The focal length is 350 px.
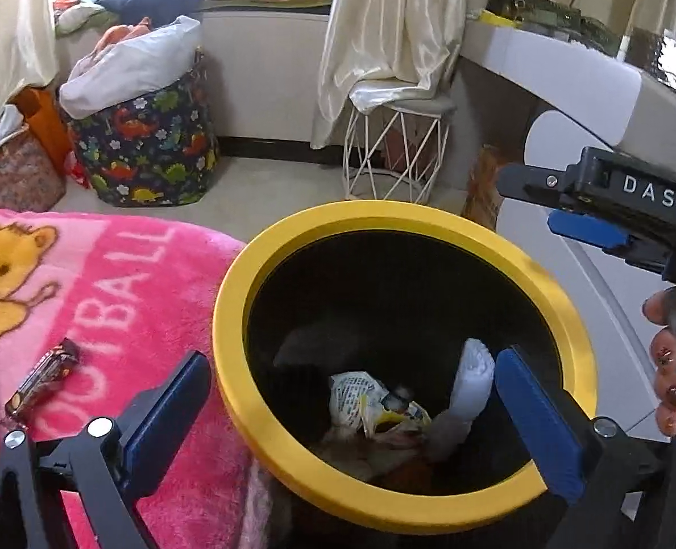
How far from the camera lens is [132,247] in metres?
0.262

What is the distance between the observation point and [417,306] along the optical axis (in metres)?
0.356

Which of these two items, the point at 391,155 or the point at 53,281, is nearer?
the point at 53,281

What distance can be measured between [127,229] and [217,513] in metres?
0.246

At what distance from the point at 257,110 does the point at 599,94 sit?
122.4 cm

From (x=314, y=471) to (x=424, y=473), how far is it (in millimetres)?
240

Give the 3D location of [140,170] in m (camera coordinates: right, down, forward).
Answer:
(-0.644, -0.329, 0.967)

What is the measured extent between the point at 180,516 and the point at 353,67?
1.250m

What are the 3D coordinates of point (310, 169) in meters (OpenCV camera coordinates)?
(-0.118, -0.440, 1.419)

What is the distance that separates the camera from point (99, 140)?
85.4 centimetres

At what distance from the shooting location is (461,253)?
1.030 ft

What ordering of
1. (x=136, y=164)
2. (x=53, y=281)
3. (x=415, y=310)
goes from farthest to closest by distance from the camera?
(x=136, y=164) → (x=415, y=310) → (x=53, y=281)

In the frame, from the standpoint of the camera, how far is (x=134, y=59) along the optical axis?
72.5cm

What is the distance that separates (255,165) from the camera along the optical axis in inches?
54.95

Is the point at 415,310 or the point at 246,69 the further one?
the point at 246,69

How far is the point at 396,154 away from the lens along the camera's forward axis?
51.46 inches

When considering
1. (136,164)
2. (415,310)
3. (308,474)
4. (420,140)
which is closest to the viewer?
(308,474)

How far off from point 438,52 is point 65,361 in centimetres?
114.9

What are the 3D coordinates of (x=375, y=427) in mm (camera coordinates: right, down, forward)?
(41, 172, 364)

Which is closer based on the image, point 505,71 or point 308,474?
point 308,474

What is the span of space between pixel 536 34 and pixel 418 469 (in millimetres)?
861

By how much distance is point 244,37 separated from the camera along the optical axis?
1.061 meters

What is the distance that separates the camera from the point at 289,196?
4.137ft
